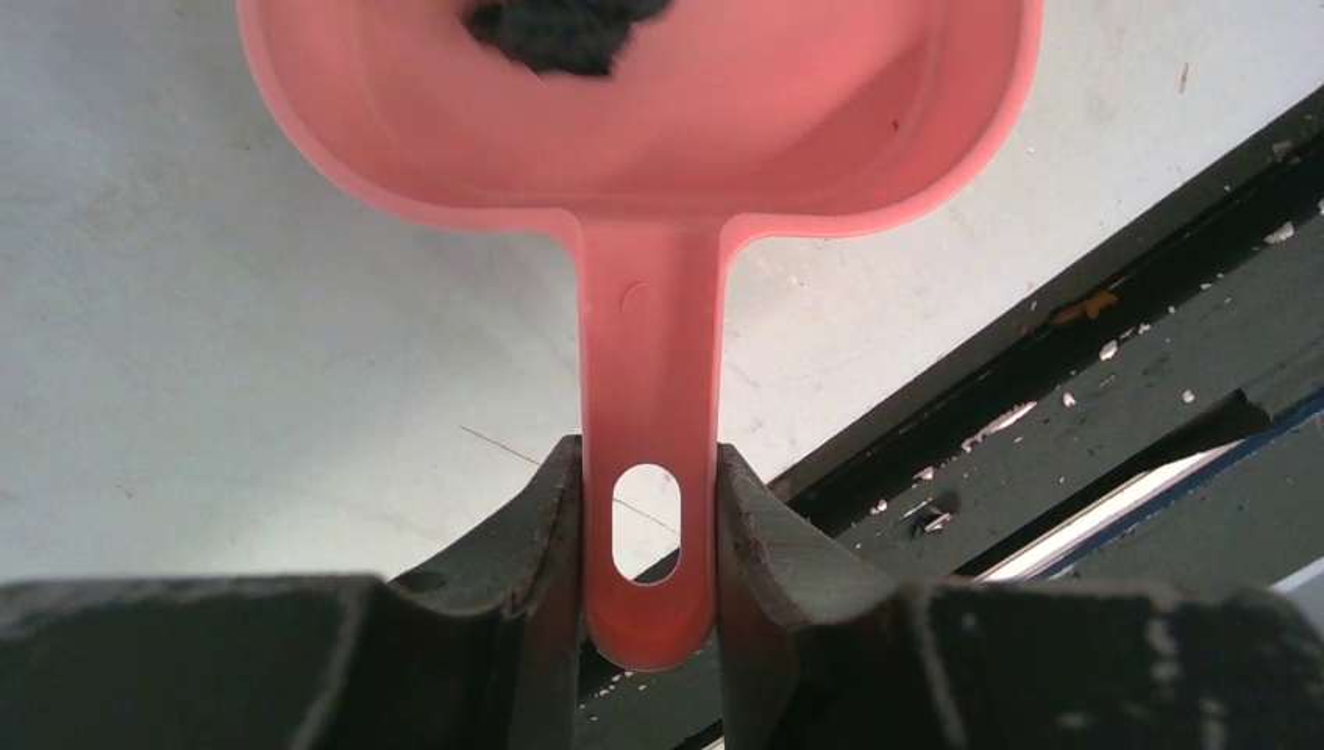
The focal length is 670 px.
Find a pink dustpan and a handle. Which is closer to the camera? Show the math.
Pink dustpan: at (792, 116), depth: about 14.6 cm
Handle: at (650, 264), depth: about 11.5 cm
Comparison: 11.5 < 14.6
Answer: handle
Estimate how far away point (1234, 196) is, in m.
0.184
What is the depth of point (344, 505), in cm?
19.5
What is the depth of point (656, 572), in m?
0.215
